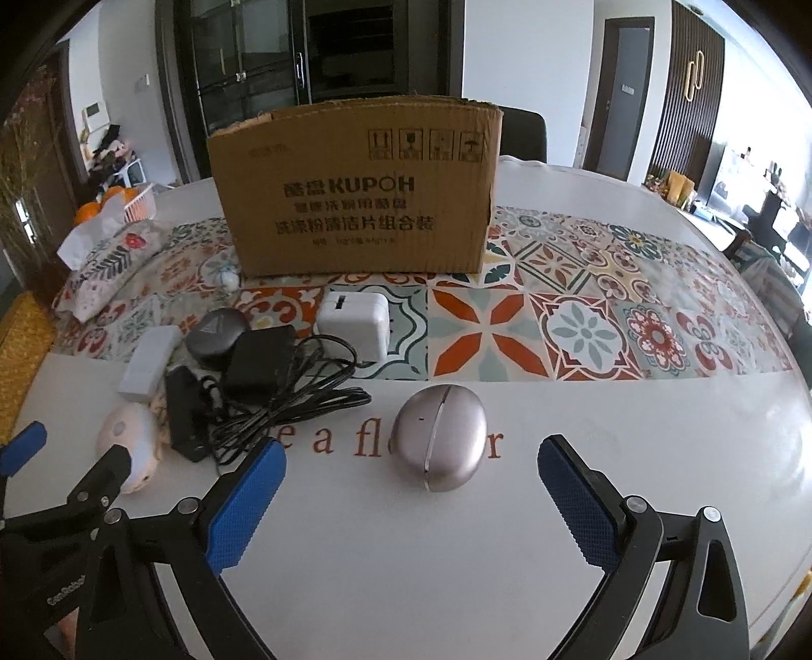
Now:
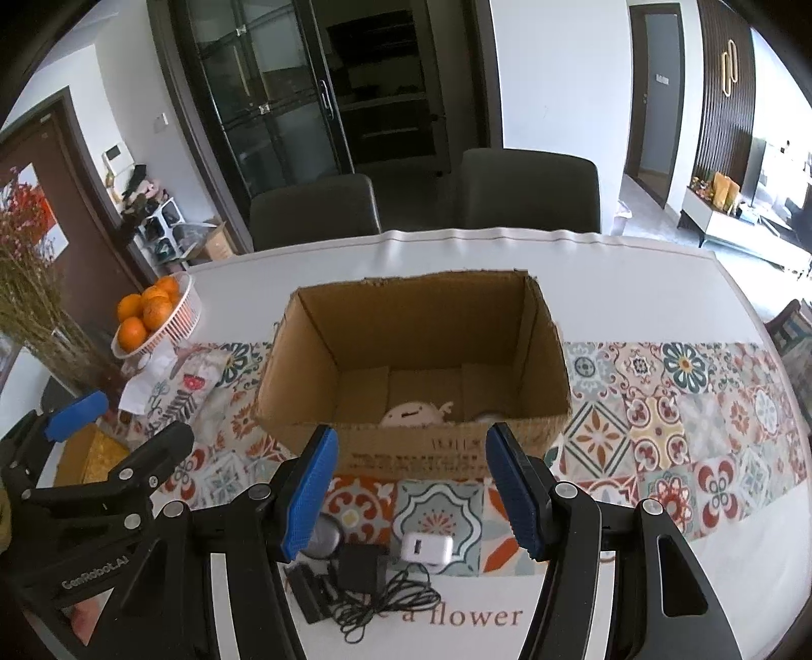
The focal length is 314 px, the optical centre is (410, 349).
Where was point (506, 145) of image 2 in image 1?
hidden
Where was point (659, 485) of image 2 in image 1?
[636, 314]
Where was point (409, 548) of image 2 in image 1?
[328, 305]
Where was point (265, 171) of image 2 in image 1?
hidden
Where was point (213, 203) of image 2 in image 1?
[177, 167]
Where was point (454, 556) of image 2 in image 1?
[392, 355]
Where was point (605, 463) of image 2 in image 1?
[567, 283]
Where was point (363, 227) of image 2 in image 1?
hidden
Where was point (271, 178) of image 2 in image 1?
hidden
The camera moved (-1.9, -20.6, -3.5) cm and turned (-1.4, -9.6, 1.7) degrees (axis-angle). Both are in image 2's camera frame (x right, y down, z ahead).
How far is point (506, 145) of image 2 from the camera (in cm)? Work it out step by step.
Match in image 1: hidden, so can't triangulate
Estimated depth ≈ 109.3 cm
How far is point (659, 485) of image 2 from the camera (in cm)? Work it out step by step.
Match in image 1: (636, 314)
Lens distortion: too large to triangulate
Estimated depth ≈ 24.9 cm
